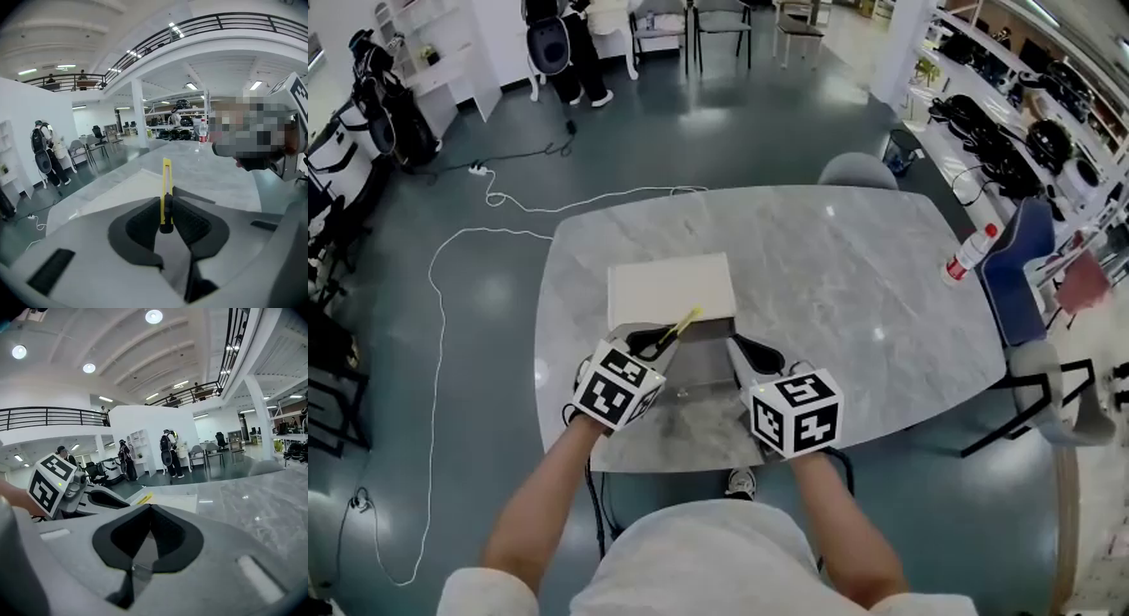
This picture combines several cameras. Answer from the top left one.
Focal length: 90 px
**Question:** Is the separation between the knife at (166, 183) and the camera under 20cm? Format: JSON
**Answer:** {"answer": true}

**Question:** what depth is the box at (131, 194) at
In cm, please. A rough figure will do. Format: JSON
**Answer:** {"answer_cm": 23}

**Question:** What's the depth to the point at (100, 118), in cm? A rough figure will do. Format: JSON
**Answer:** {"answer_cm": 449}

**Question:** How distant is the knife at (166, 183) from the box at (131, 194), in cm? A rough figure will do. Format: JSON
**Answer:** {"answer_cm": 14}

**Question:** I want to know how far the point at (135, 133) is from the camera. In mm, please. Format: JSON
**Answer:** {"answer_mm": 5096}

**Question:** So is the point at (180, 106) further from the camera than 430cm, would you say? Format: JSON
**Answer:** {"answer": false}

